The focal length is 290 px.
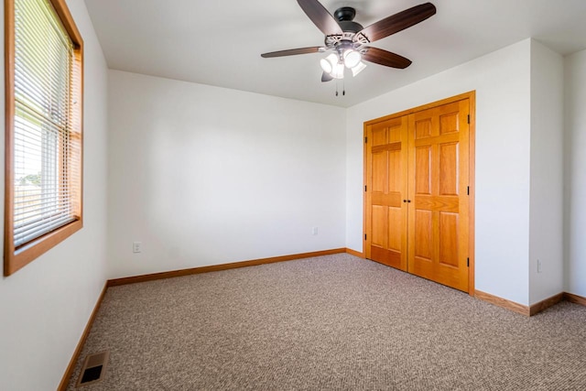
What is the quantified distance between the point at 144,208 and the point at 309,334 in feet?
7.94

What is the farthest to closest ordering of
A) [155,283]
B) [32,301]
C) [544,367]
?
[155,283] > [544,367] > [32,301]

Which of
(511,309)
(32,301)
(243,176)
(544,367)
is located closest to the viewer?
(32,301)

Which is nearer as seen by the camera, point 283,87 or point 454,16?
point 454,16

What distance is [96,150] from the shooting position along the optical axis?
2.57 m

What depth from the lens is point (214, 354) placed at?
6.28 ft

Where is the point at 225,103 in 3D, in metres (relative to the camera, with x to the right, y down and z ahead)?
(-0.90, -1.24, 3.81)

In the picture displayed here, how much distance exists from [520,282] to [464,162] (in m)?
1.23

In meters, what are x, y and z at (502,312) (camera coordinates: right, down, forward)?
(1.87, 1.05, 2.55)

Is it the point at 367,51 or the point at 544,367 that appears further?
the point at 367,51

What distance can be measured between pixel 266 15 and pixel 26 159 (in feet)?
5.96

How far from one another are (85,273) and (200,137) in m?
2.05

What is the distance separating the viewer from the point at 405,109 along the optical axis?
3676 mm

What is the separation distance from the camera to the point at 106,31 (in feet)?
8.02

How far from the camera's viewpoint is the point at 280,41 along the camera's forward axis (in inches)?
101

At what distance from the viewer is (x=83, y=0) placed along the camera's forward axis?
203 cm

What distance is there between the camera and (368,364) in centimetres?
181

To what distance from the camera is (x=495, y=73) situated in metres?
2.74

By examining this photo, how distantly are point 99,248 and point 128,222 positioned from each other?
61cm

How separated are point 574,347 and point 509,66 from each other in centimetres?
235

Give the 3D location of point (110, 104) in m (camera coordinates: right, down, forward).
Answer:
(-2.05, -1.02, 3.21)

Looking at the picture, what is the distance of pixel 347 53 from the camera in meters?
2.15

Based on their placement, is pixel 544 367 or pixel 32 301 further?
pixel 544 367
